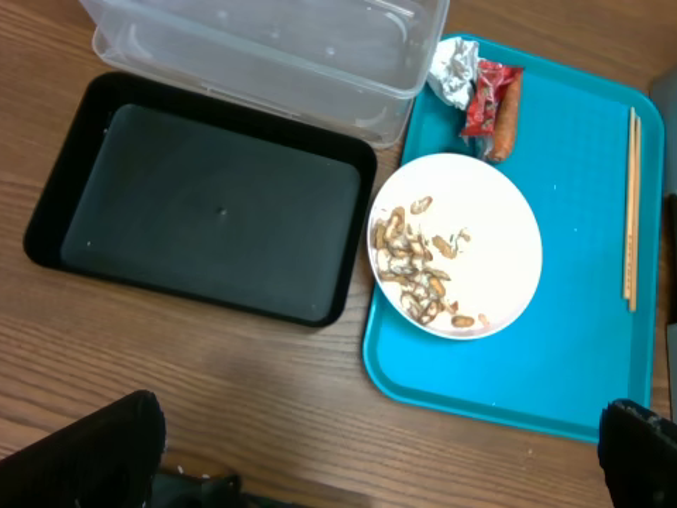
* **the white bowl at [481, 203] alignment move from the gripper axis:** 0.10 m to the right, 0.09 m down
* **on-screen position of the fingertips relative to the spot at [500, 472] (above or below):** above
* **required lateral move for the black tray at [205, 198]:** left
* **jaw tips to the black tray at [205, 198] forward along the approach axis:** 0.35 m
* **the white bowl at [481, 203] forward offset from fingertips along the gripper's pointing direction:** 0.38 m
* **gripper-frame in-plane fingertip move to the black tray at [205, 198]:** 0.17 m to the left, 0.07 m down
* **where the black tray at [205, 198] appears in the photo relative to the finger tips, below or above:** above
